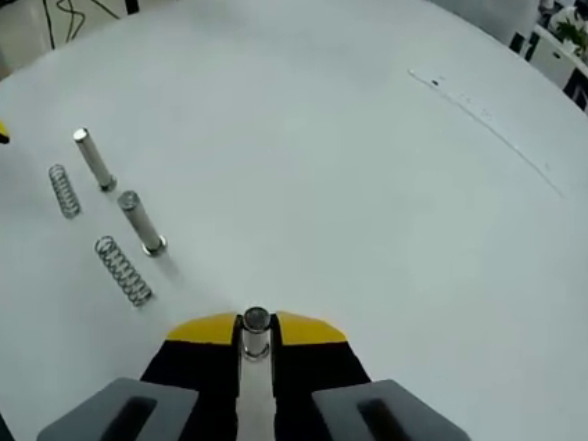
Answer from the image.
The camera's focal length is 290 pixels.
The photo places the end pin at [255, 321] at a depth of 4.8 in.
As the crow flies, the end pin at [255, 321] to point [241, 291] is 2.3 in.
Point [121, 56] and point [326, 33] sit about 12.3 in from each other.
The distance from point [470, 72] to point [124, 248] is 23.0 in.
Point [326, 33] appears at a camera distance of 15.4 in.
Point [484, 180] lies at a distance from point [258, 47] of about 12.7 in.
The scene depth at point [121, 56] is 12.0 in.
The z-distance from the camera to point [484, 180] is 10.5 in.
